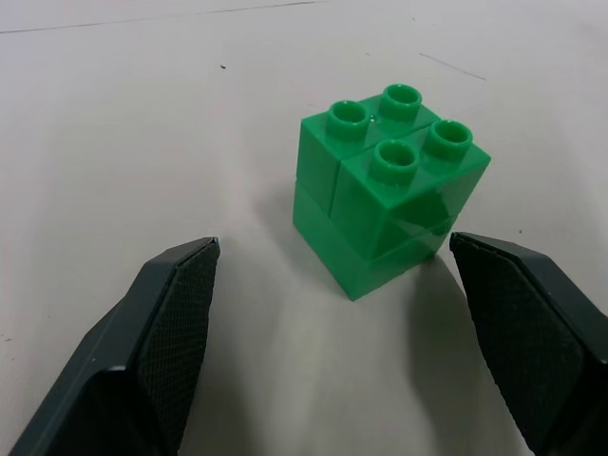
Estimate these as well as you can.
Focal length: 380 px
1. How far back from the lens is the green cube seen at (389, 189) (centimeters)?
Roughly 7.5 cm from the viewpoint.
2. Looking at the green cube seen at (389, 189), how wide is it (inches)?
About 1.9 in.
